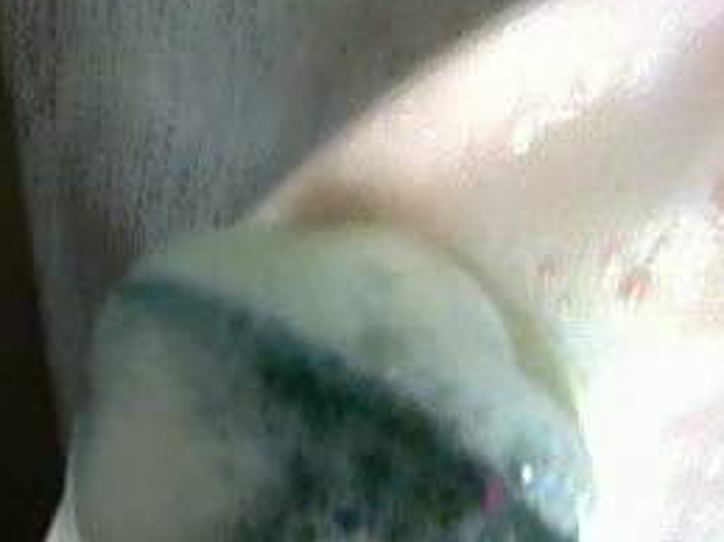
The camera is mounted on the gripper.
Depth estimate for the spot at pixel 663,32, please. [cm] Round it.
=> Roughly 9 centimetres
How far into the scene is the spot at pixel 549,124, counting from the camera (cm)? Round it.
=> Roughly 9 centimetres
depth from camera for the spot at pixel 638,381
[cm] Round it.
=> Roughly 10 centimetres
Compute the norm of the vector from the spot at pixel 395,266 to the spot at pixel 118,470. [cm] Round it.
=> Roughly 3 centimetres
How far away does the spot at pixel 395,266 sit from the point where this was shot (cm)? Round it.
=> Roughly 9 centimetres
How far back from the lens is the spot at pixel 638,325 (cm)? Round it.
=> Roughly 10 centimetres
How far does the spot at pixel 149,378 lie from the point of view of this shot (cm)? Round it.
=> Roughly 8 centimetres
How far from the camera would you say the spot at pixel 118,470 is (cm)? Round it.
=> Roughly 7 centimetres
